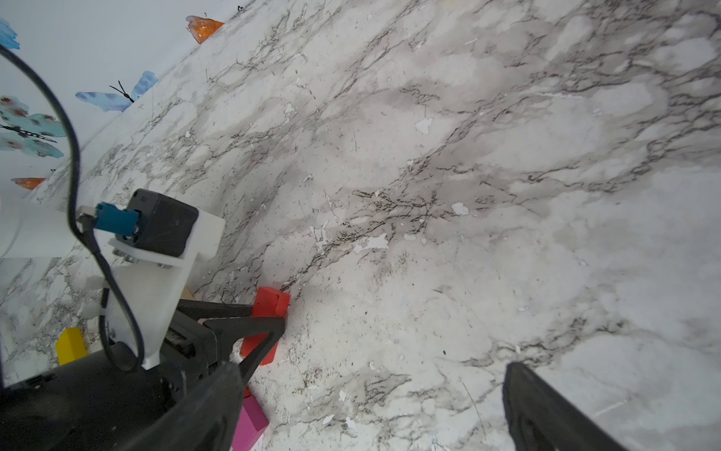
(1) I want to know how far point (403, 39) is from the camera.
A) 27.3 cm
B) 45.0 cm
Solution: A
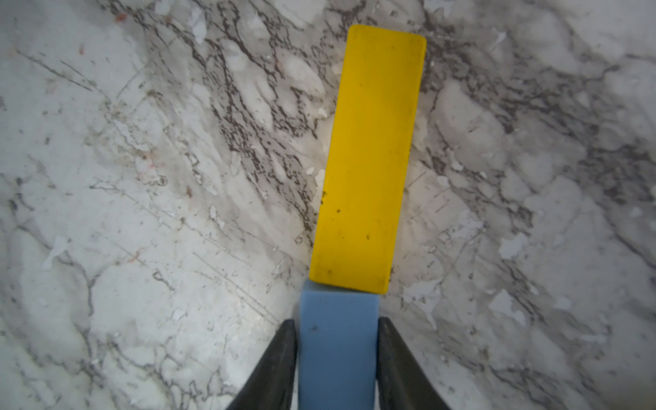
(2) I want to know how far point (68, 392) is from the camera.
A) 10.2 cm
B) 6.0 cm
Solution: A
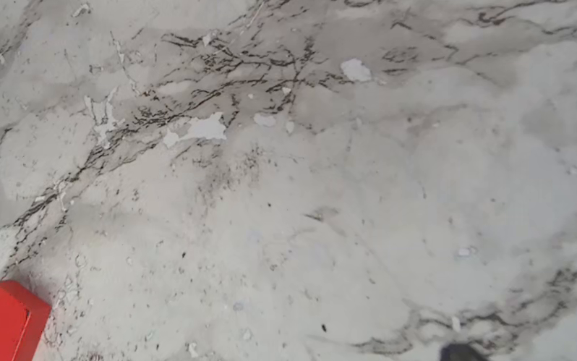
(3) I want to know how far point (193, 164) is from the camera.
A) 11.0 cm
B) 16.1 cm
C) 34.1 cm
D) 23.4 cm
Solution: D
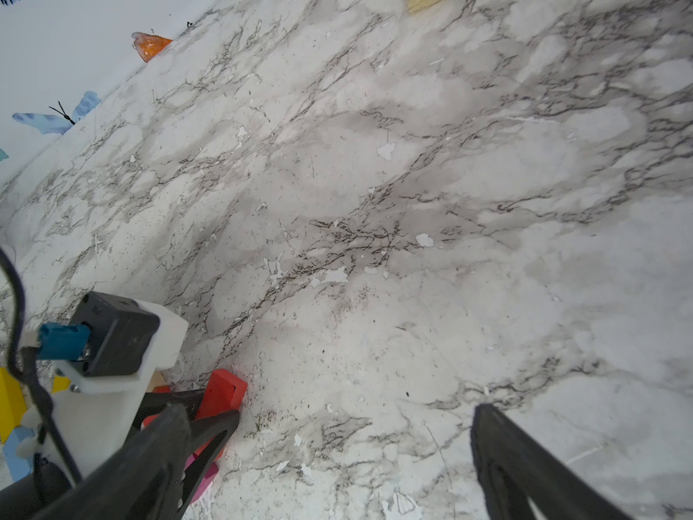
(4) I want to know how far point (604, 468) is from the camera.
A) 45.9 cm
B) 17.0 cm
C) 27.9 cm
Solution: B
